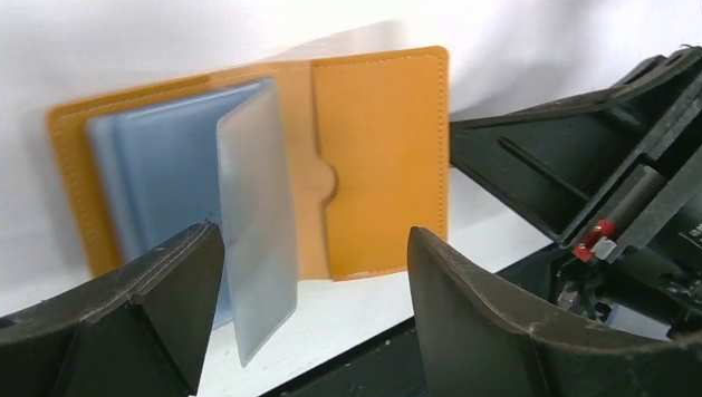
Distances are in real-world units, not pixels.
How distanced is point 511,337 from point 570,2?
30.3cm

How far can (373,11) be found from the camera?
21.5 centimetres

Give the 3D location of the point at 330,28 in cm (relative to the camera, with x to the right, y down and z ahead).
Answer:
(-0.9, -7.3, 20.4)

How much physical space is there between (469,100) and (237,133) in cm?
17.1

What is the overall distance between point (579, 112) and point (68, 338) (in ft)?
0.718

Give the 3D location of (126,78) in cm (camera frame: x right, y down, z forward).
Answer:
(-7.7, -4.1, 16.0)

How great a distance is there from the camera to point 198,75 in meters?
0.175

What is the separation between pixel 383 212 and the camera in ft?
0.714

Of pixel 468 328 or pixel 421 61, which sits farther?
pixel 421 61

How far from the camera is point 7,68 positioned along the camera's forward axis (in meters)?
0.138

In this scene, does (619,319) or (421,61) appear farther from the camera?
(619,319)

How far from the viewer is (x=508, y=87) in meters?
0.294

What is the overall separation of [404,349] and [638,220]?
0.159m

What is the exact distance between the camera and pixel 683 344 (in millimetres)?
39

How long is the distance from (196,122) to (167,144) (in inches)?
0.49

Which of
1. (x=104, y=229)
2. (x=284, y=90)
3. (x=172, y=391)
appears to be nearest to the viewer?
(x=172, y=391)

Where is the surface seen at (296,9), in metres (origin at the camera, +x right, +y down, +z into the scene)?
(-0.022, -0.076, 0.191)

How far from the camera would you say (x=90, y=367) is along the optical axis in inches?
2.76

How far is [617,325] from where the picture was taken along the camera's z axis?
518 mm

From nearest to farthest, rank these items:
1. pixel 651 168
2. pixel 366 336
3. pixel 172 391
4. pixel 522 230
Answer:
1. pixel 172 391
2. pixel 651 168
3. pixel 366 336
4. pixel 522 230

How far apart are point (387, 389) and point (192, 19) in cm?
24.7

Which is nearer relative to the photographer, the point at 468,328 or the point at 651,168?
the point at 468,328

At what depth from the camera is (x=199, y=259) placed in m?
0.124
